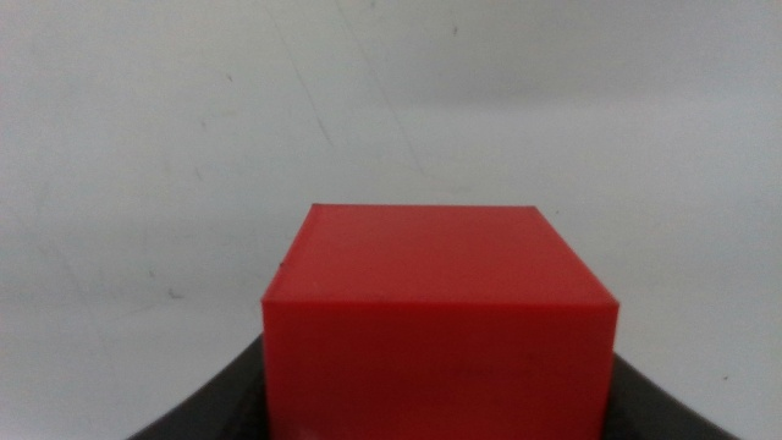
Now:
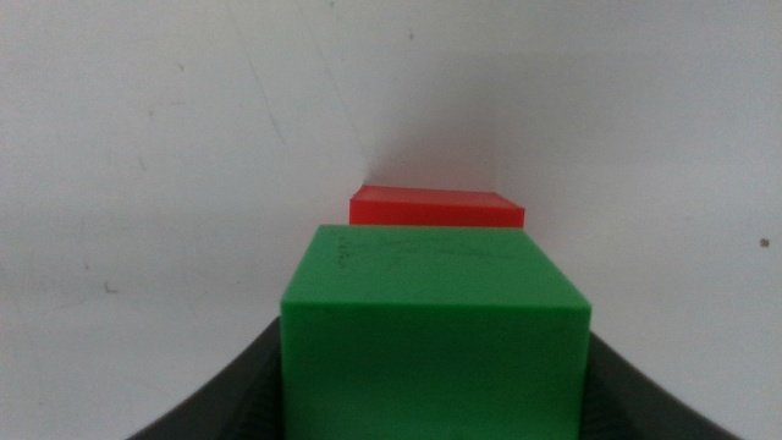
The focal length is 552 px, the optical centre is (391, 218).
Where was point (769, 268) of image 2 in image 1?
out of view
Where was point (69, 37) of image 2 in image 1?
[121, 54]
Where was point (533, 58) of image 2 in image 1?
[583, 44]
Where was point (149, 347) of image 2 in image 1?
[214, 348]
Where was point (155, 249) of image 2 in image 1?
[215, 255]
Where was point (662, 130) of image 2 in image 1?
[725, 111]
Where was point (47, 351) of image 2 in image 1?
[120, 354]
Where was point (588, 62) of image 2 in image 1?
[643, 45]
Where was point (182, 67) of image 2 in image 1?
[230, 77]
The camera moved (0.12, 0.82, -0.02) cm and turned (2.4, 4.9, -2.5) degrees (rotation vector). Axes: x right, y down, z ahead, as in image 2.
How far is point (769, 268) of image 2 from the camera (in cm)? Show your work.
In image 1: out of view, so can't triangulate
Depth ≈ 20.8 cm
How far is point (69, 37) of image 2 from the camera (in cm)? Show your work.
In image 1: (121, 54)
Lens distortion: small
Corrected for the turn = (121, 54) rotated by (-2.4, -4.9, 2.5) degrees = (71, 59)
Parallax in y = 59 - 37 = 22 px
Pixels from centre = 59 - 218 = -159 px
Depth = (focal length * move down - pixels from centre * move ahead) / parallax = (552 * 0.82 - (-159) * (-0.02)) / 22 = (452.64 - 3.18) / 22 = 449.46 / 22 = 20.4 cm
